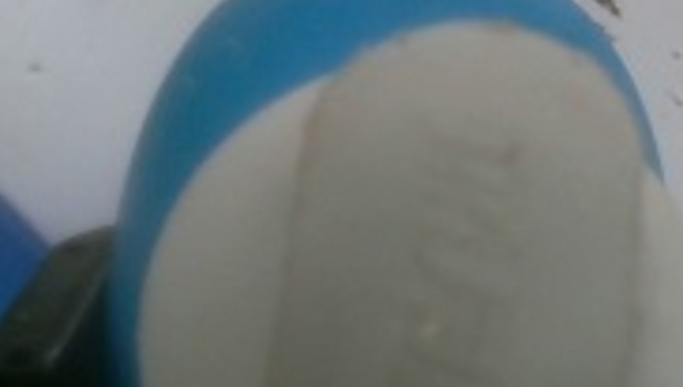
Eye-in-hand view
real distance pixel (x=362, y=170) to pixel (x=91, y=99) (centimeters) = 35
real distance pixel (x=399, y=291) to pixel (x=275, y=332) (centimeters) = 1
range to pixel (x=193, y=268) (centimeters) = 7
camera-to-pixel (x=380, y=332) distance (centimeters) = 6
pixel (x=91, y=99)-pixel (x=212, y=291) closer to camera = pixel (x=212, y=291)
pixel (x=399, y=291) depth (from camera) (centimeters) = 6
pixel (x=362, y=170) depth value (centimeters) = 6
